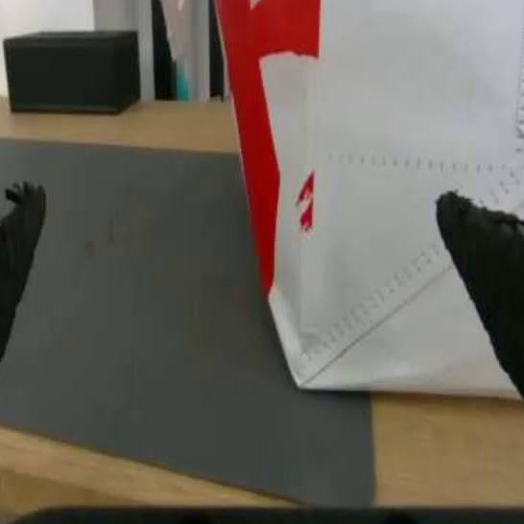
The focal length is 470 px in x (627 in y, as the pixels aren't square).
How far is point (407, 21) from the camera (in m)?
0.212
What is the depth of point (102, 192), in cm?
52.8
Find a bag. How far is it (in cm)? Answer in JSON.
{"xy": [440, 21], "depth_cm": 20.9}
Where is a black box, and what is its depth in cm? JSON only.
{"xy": [60, 71], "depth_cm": 78.3}
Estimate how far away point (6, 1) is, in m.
0.914
